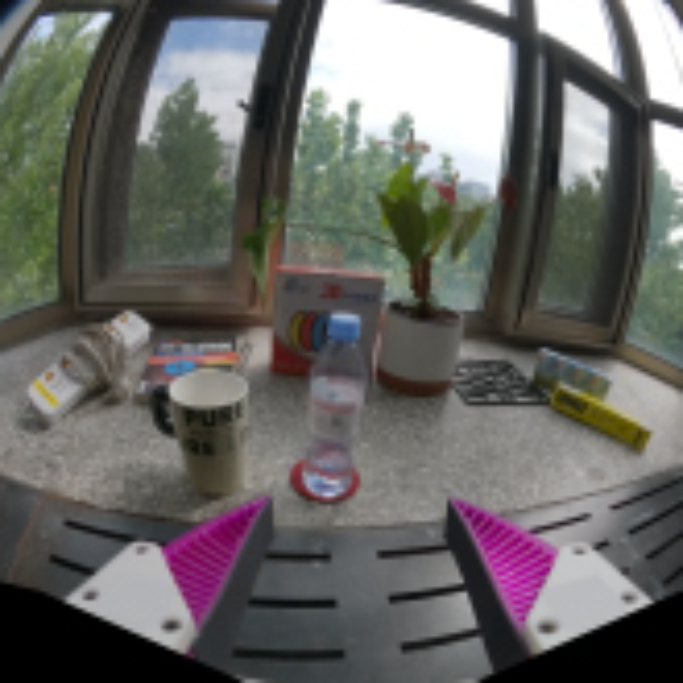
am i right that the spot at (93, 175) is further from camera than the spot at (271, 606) yes
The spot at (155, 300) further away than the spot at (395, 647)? yes
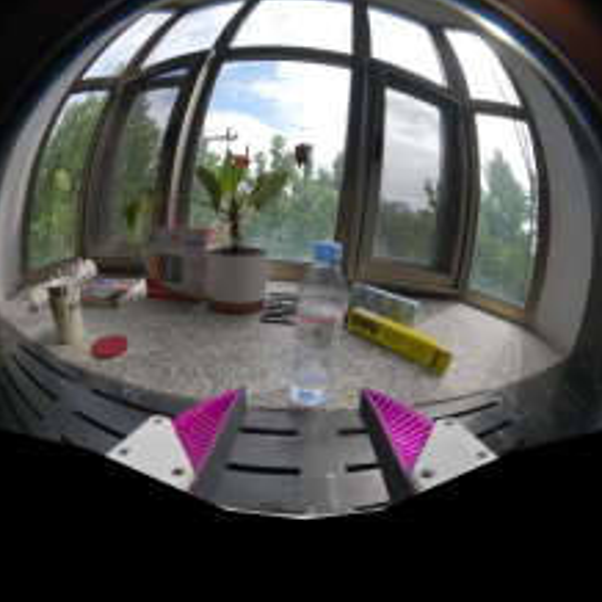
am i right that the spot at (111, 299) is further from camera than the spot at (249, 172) no
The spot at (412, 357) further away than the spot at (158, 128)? no
